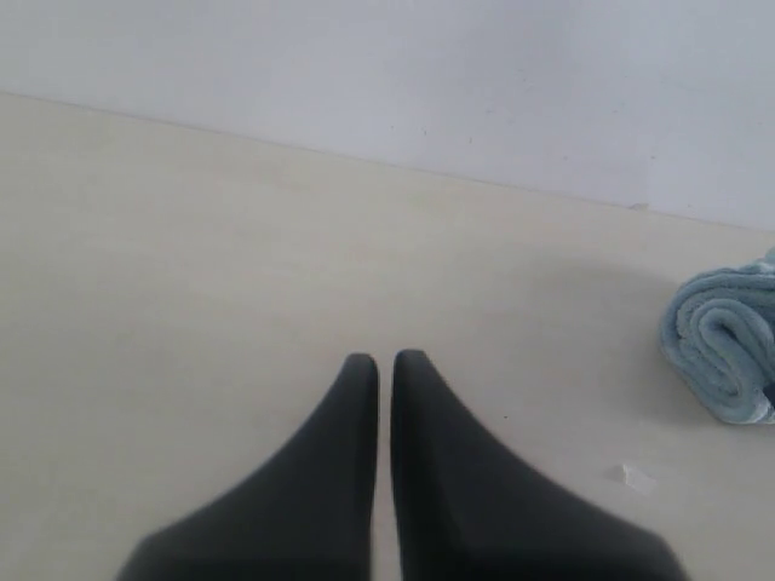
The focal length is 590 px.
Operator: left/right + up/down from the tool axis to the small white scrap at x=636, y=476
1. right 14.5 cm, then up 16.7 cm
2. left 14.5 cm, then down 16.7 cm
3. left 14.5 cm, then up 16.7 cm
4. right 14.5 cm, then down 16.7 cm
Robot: 4
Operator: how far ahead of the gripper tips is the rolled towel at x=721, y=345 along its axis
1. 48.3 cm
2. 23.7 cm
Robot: 2
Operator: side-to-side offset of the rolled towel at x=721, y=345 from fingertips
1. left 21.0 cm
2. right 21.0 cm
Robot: 2
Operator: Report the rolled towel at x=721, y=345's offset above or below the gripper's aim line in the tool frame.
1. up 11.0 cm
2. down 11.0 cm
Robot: 2
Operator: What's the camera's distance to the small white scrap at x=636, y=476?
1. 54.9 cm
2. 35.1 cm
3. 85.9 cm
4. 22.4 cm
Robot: 2
